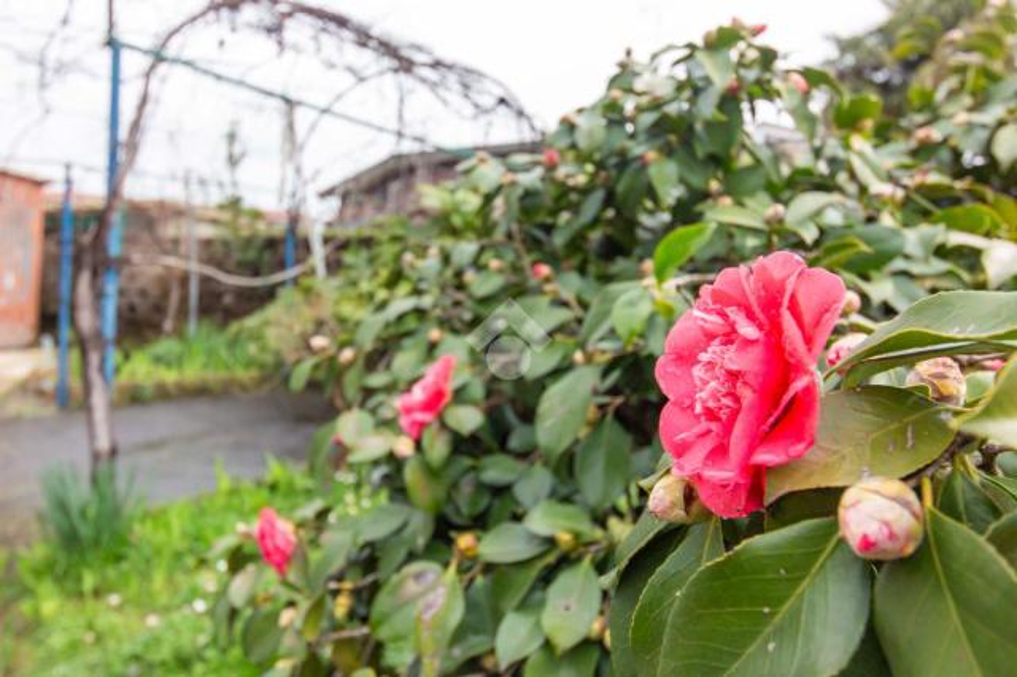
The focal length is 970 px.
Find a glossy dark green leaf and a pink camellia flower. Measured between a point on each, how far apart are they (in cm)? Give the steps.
Glossy dark green leaf: pixel (866, 441), depth ≈ 33.9 cm
Pink camellia flower: pixel (746, 379), depth ≈ 33.9 cm
Offset across the image ≈ 4.7 cm
Depth offset = 33.9 - 33.9 = 0.0 cm
Total distance = √(offset across the image² + depth offset²) = √(4.7² + 0.0²) = 4.7 cm
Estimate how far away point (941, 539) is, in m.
0.330
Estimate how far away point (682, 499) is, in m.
0.351
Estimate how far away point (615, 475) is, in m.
0.498
